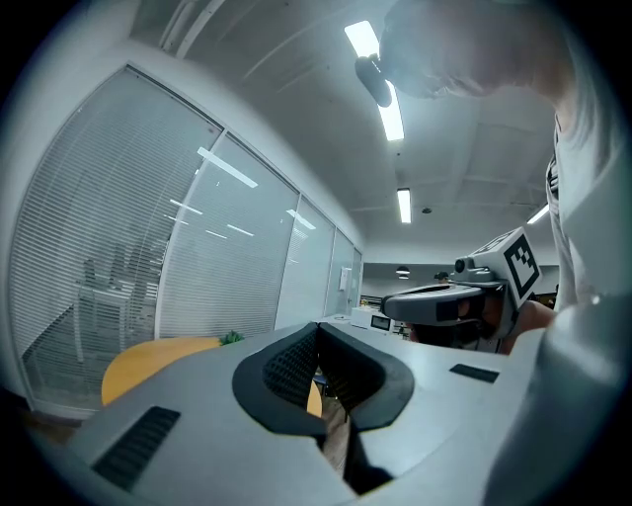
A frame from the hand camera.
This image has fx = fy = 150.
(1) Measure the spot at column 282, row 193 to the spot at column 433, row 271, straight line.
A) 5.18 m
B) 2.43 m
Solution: A
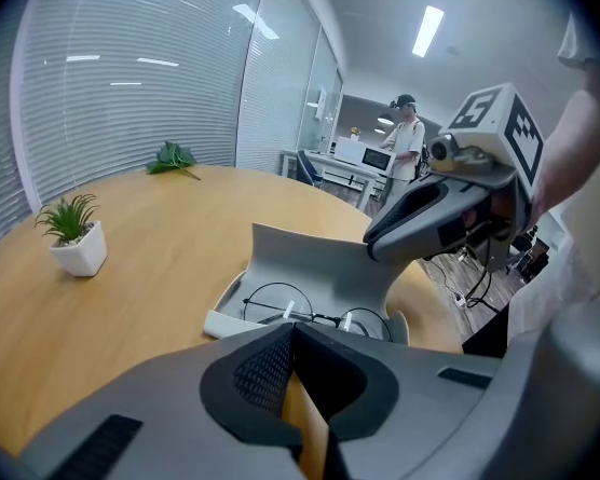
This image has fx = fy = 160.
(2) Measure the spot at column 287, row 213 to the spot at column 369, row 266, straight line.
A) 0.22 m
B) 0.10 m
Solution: A
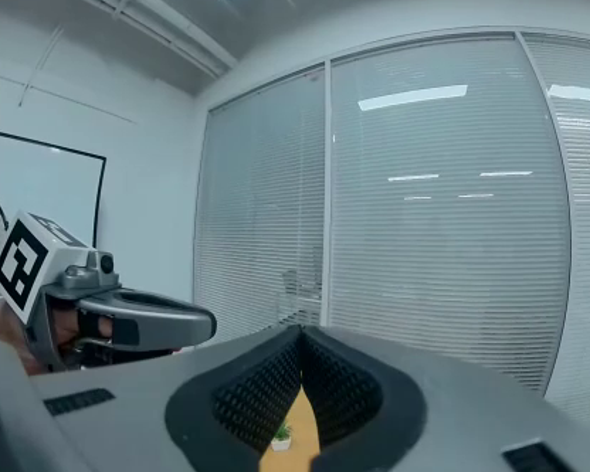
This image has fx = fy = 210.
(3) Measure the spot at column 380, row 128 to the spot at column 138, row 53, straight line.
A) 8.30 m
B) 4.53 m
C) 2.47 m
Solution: C
